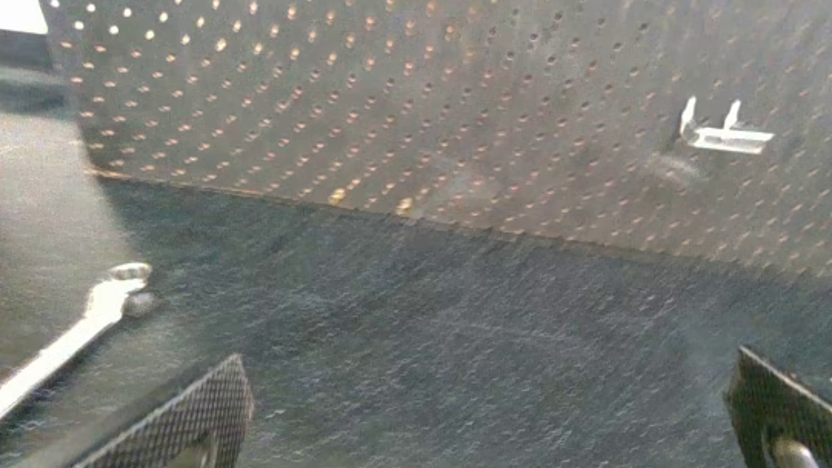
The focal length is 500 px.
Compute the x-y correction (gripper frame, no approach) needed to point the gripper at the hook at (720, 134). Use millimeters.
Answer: You'd move 140 millimeters to the right and 32 millimeters down.
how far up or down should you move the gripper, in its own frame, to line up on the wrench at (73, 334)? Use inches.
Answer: Shift 4.5 inches down.
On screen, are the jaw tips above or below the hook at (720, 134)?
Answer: In the shot, the jaw tips are below the hook at (720, 134).
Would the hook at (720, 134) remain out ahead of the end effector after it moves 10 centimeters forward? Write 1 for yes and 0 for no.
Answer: 1
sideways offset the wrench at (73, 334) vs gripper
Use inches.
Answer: Something like 9.0 inches to the left.
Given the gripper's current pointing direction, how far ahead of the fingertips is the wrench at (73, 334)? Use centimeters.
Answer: Looks like 12.2 centimeters.
